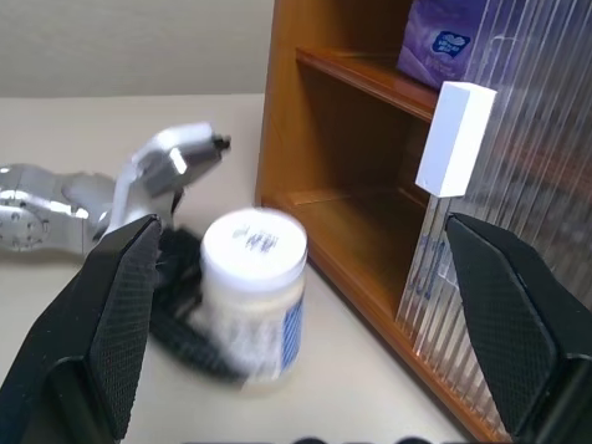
Comparing pixel 291,138 with pixel 447,100, the nearer to the camera is pixel 447,100.
The nearer to the camera, of pixel 226,393 and pixel 59,362, is pixel 59,362.
The estimated distance from pixel 447,100 to pixel 480,72 is 0.8 in.
Measured from the camera, the farther of pixel 401,69 and pixel 480,72 is pixel 401,69.
Straight-line distance, pixel 367,54 to pixel 59,362: 14.9 in.
The camera is separated from pixel 367,54 by 15.6 in.
The Euclidean distance from pixel 401,69 to pixel 226,393 measures 9.8 in.
